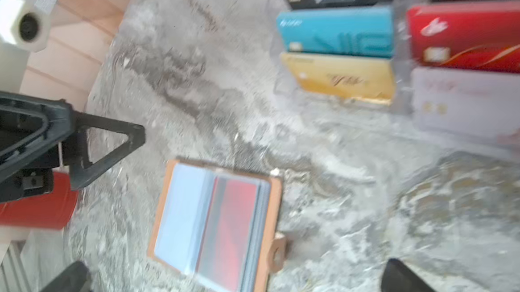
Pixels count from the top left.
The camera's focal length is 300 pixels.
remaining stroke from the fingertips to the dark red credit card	14 cm
